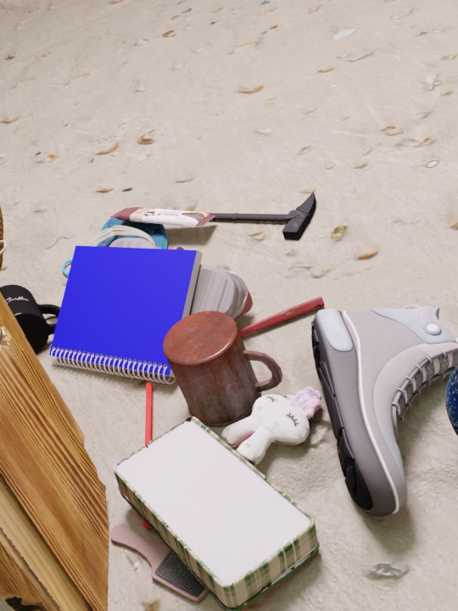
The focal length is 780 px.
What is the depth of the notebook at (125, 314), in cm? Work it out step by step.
Edges: (137, 247), (110, 374)
Actual span across the view ≈ 17.2 cm
Span in the image = √((137 - 110)² + (374 - 247)²) = 130 px
Depth = focal length · actual span / span in the image = 780 · 17.2 / 130 = 103.2 cm
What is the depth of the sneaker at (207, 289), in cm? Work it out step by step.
Edges: (108, 243), (251, 298)
Actual span across the view ≈ 20.8 cm
Span in the image = √((251 - 108)² + (298 - 243)²) = 153 px
Depth = focal length · actual span / span in the image = 780 · 20.8 / 153 = 106.0 cm
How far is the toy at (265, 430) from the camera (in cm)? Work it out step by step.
Edges: (224, 438), (321, 394)
Actual span across the view ≈ 11.6 cm
Span in the image = √((321 - 224)² + (438 - 394)²) = 107 px
Depth = focal length · actual span / span in the image = 780 · 11.6 / 107 = 84.6 cm
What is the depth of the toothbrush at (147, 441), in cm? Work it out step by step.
Edges: (150, 382), (146, 527)
Actual span across the view ≈ 16.7 cm
Span in the image = √((150 - 146)² + (527 - 382)²) = 145 px
Depth = focal length · actual span / span in the image = 780 · 16.7 / 145 = 89.8 cm
